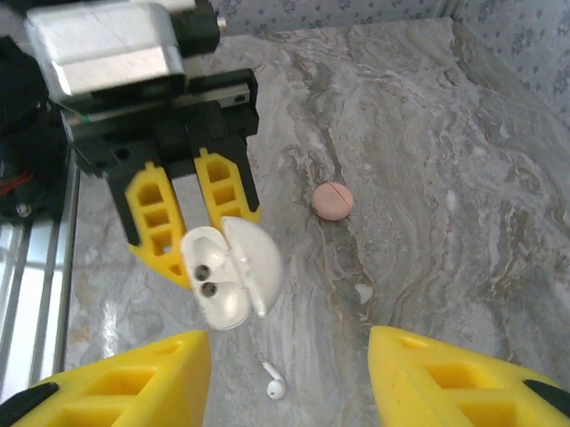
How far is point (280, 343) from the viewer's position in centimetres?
33.0

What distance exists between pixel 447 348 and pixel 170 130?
0.496ft

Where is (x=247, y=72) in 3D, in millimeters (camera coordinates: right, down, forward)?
(-20, -74, 181)

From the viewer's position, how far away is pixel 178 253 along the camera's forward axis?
0.166 m

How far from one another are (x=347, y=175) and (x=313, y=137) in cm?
8.1

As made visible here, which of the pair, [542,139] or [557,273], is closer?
[557,273]

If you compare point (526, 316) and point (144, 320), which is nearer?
point (144, 320)

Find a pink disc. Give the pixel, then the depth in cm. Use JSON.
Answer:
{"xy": [331, 201], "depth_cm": 40.6}

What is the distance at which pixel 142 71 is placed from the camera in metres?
0.110

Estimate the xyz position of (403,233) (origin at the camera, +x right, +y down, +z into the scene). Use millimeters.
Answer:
(137, 23, 408)

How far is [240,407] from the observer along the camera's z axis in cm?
29.8

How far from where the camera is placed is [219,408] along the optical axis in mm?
296

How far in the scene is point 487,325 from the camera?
35.0cm

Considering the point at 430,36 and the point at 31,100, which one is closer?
the point at 31,100

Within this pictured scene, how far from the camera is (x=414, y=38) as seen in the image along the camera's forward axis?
26.20 inches

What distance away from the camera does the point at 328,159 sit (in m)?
0.470

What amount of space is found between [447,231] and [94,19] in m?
0.405

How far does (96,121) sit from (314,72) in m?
0.486
